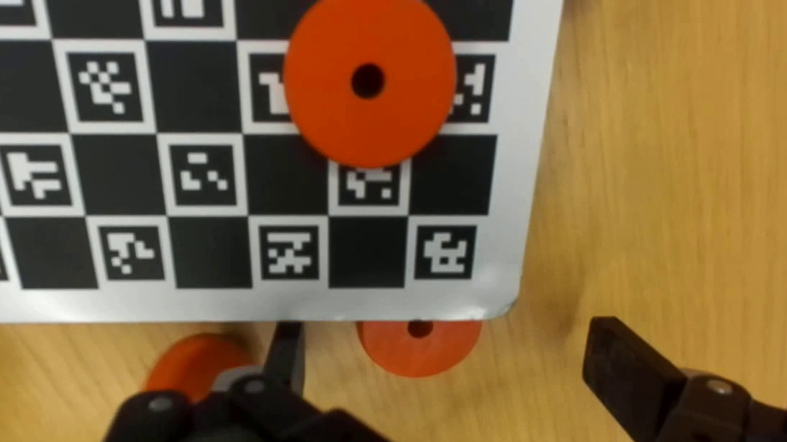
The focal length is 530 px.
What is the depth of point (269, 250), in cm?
13.5
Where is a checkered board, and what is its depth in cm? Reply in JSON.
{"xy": [113, 192], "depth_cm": 12.9}
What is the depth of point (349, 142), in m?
0.12
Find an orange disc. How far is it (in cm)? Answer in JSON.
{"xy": [369, 60], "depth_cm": 11.0}
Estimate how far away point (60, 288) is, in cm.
13.8
